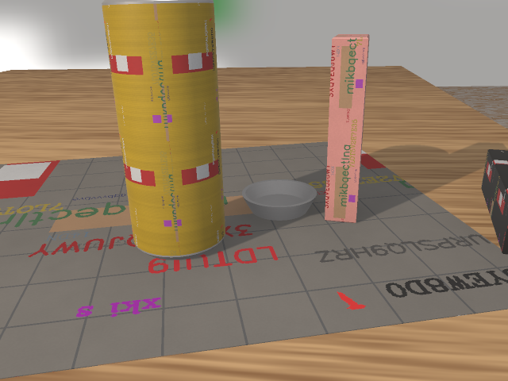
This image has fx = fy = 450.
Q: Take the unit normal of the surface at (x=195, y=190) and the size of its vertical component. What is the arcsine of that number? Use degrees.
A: 0
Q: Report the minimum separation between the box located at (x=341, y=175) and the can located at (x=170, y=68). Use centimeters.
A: 6.5
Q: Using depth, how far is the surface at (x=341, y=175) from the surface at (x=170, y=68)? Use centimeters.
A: 12.3
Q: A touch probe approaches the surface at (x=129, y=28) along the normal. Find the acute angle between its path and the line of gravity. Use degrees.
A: 90
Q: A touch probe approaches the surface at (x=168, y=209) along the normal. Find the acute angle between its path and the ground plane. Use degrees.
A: 0
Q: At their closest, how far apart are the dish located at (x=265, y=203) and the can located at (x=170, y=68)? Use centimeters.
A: 2.3
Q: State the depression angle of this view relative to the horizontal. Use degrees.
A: 22
